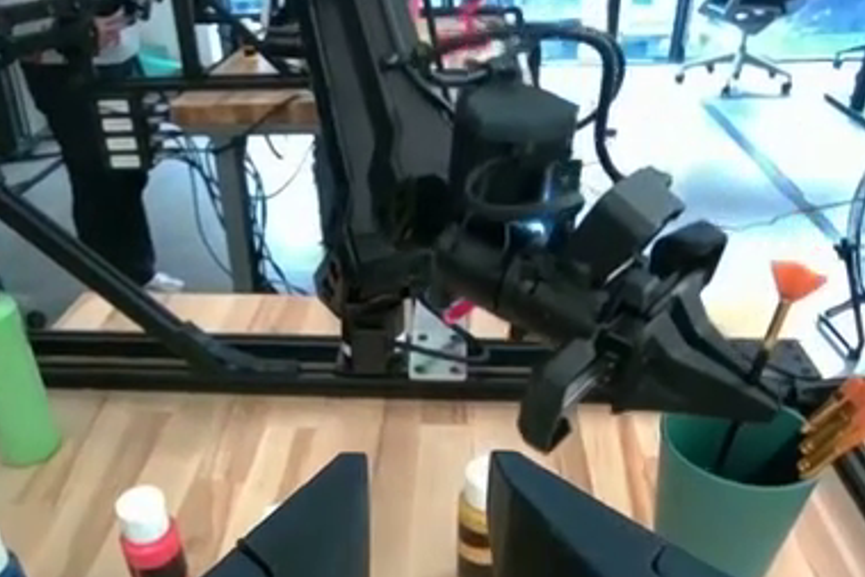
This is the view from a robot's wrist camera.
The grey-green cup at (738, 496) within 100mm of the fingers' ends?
No.
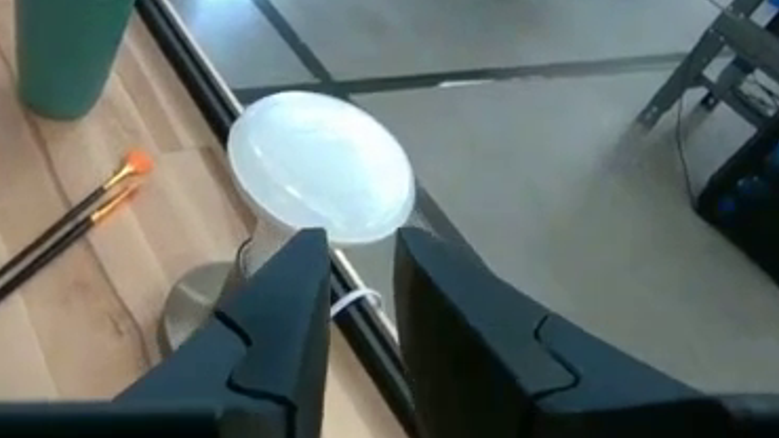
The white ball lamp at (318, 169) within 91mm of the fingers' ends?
No.
